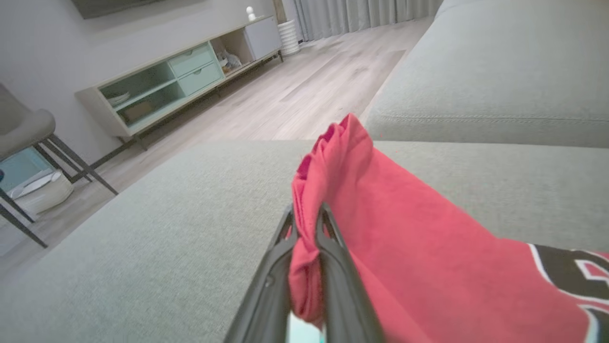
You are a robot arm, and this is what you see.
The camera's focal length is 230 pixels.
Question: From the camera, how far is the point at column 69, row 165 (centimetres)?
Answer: Approximately 163.6 cm

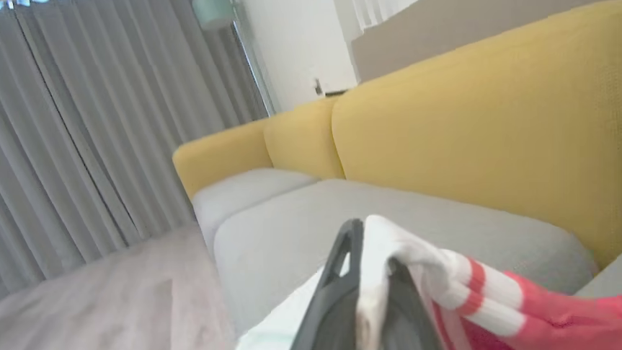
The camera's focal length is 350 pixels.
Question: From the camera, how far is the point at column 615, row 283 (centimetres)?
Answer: Approximately 34.8 cm

